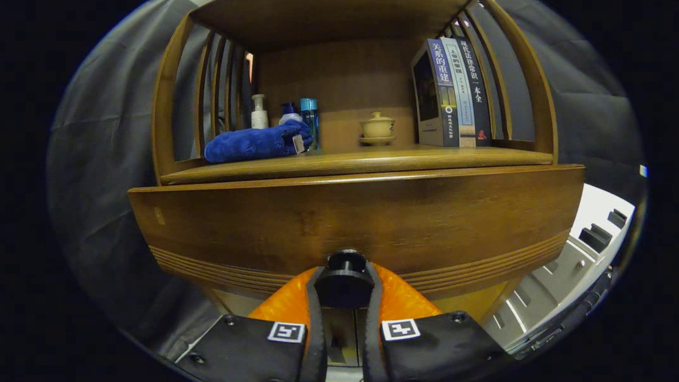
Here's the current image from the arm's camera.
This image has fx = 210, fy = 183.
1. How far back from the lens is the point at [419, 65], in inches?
14.0 inches
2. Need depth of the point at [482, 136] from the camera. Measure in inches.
12.0 inches
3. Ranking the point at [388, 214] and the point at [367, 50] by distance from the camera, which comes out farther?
The point at [367, 50]
